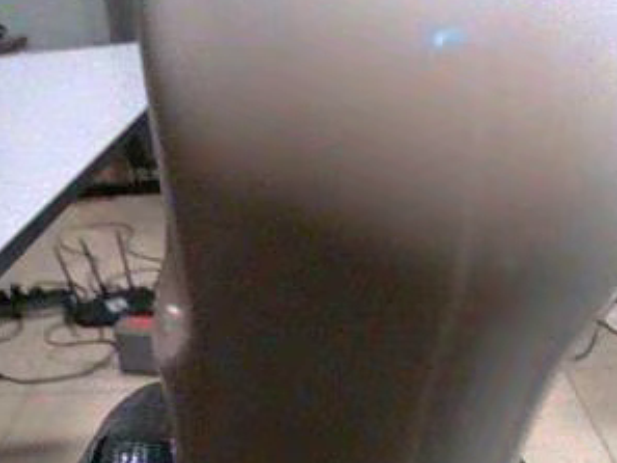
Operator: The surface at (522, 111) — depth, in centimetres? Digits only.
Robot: 5.0
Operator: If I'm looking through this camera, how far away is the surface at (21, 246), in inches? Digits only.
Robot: 21.2
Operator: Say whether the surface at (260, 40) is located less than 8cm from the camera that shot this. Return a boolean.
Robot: True
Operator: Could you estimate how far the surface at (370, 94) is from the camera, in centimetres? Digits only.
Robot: 4.8
